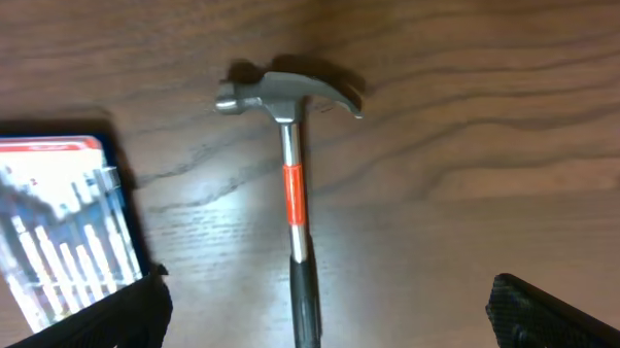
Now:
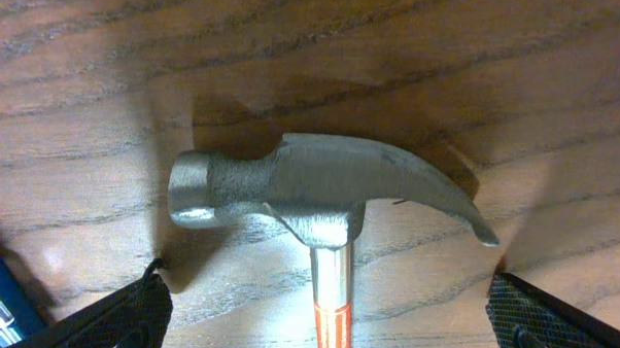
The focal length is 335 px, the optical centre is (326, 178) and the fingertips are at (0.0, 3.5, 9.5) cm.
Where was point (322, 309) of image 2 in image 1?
[286, 166]
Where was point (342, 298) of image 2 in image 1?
[296, 159]
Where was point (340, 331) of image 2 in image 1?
[295, 181]
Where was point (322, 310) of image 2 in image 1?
[286, 167]
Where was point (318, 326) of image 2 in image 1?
[285, 180]
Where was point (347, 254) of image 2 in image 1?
[296, 132]
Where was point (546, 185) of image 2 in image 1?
[395, 101]
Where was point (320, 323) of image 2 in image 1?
[286, 177]
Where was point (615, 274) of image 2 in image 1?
[445, 156]
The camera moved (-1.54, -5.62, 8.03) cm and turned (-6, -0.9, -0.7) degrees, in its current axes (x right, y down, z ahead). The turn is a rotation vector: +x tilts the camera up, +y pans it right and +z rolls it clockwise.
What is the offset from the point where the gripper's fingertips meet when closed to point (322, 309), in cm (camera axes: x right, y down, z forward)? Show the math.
In image 1: (286, 166)
Lens distortion: small
With the camera's turn undone = (286, 166) rotated by (6, 0.9, 0.7) degrees = (291, 130)
Disparity in y = 130 − 309 = -179 px
Pixels from centre = 130 − 178 = -48 px
Depth = (focal length × move down − pixels from centre × move ahead) / disparity = (335 × (-5.62) − (-48) × 8.03) / (-179) = (-1882.7 − (-385.44)) / (-179) = -1497.26 / (-179) = 8.4 cm
Right of the camera = (x − centre x) × depth / focal length = (322 − 326) × 8.4 / 335 = -0.1 cm
Down from the camera = (y − centre y) × depth / focal length = (309 − 178) × 8.4 / 335 = 3.3 cm
Offset = (right, down, depth) − fingertips = (-0.1, 3.3, 8.4) − (0.0, 3.5, 9.5) = (-0.1, -0.2, -1.1) cm
Between the fingers? yes
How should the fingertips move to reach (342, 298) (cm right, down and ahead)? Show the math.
In image 1: (296, 159)
Lens distortion: small
With the camera's turn undone = (296, 159) rotated by (6, 0.9, 0.7) degrees = (301, 123)
Disparity in y = 123 − 298 = -175 px
Pixels from centre = 123 − 178 = -55 px
Depth = (focal length × move down − pixels from centre × move ahead) / disparity = (335 × (-5.62) − (-55) × 8.03) / (-175) = (-1882.7 − (-441.65)) / (-175) = -1441.05 / (-175) = 8.2 cm
Right of the camera = (x − centre x) × depth / focal length = (342 − 326) × 8.2 / 335 = 0.4 cm
Down from the camera = (y − centre y) × depth / focal length = (298 − 178) × 8.2 / 335 = 2.9 cm
Offset = (right, down, depth) − fingertips = (0.4, 2.9, 8.2) − (0.0, 3.5, 9.5) = (0.4, -0.6, -1.3) cm
Between the fingers? maybe
